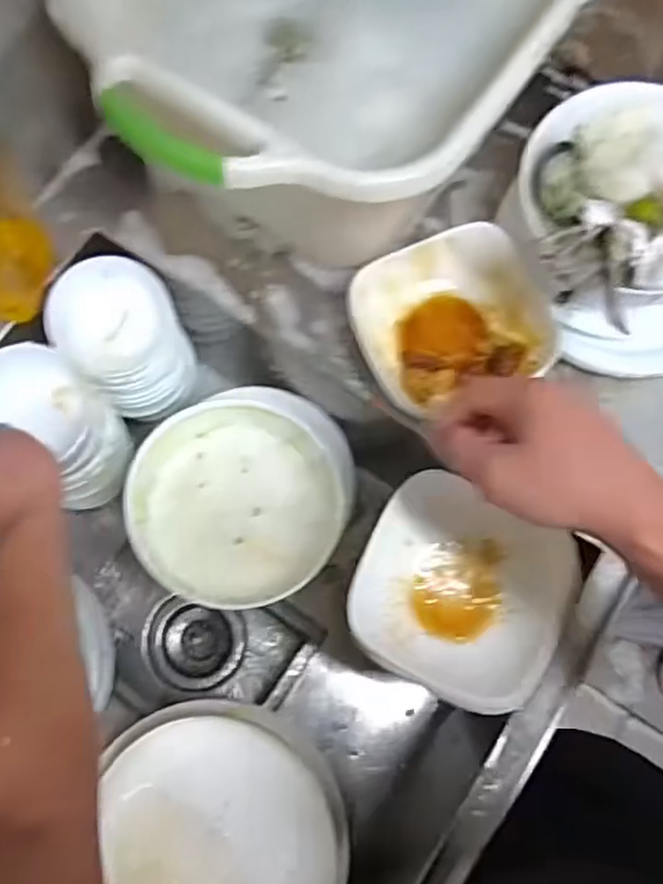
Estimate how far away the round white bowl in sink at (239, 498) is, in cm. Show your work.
Endpoints: (122, 495), (355, 495)
Actual size ≈ 21.5 cm
Size in pixels = 355 - 122 = 233 px
Focal length ≈ 700 px
Distance = focal length · actual size / size in pixels = 700 · 21.5 / 233 = 64.6 cm
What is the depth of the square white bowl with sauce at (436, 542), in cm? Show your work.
Endpoints: (365, 543), (559, 643)
Actual size ≈ 17.0 cm
Size in pixels = √((559 - 365)² + (643 - 543)²) = 218 px
Distance = focal length · actual size / size in pixels = 700 · 17.0 / 218 = 54.6 cm
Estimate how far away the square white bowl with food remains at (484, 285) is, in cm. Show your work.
Endpoints: (362, 359), (535, 282)
Actual size ≈ 16.1 cm
Size in pixels = √((535 - 362)² + (359 - 282)²) = 189 px
Distance = focal length · actual size / size in pixels = 700 · 16.1 / 189 = 59.6 cm
